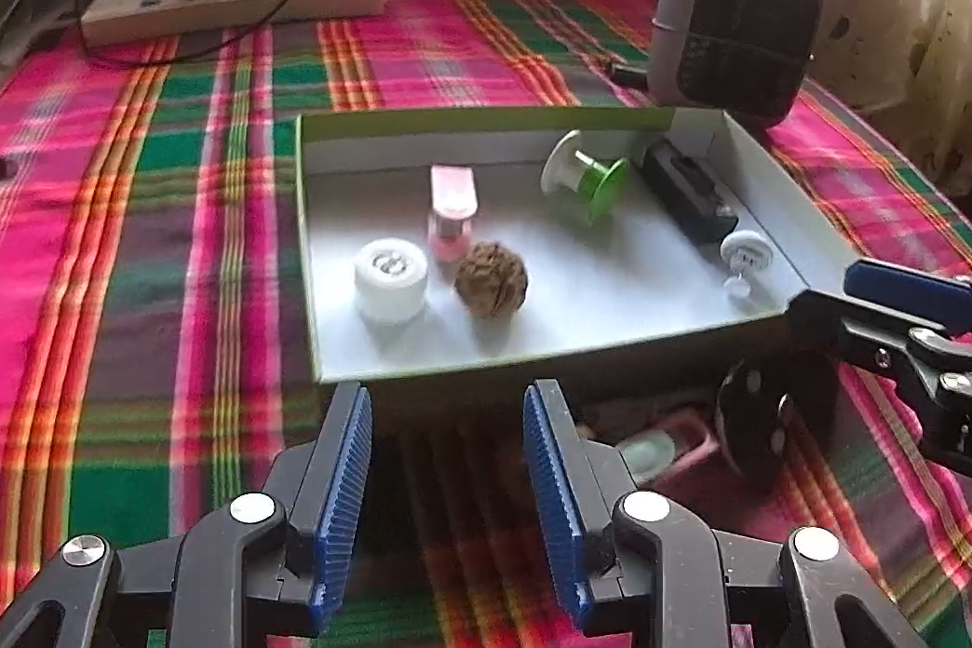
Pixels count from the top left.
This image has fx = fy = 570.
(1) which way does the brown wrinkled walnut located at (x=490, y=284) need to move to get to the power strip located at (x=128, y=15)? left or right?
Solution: left
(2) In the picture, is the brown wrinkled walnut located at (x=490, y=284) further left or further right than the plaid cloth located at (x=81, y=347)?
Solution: right
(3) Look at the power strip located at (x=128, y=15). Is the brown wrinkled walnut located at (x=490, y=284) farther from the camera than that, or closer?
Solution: closer
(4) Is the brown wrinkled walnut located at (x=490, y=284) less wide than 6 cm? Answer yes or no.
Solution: yes
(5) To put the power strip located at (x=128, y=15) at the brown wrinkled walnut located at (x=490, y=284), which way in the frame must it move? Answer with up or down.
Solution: down
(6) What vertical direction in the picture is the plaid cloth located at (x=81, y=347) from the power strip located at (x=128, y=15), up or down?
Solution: down
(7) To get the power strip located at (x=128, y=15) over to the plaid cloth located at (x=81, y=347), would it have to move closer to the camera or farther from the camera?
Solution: closer
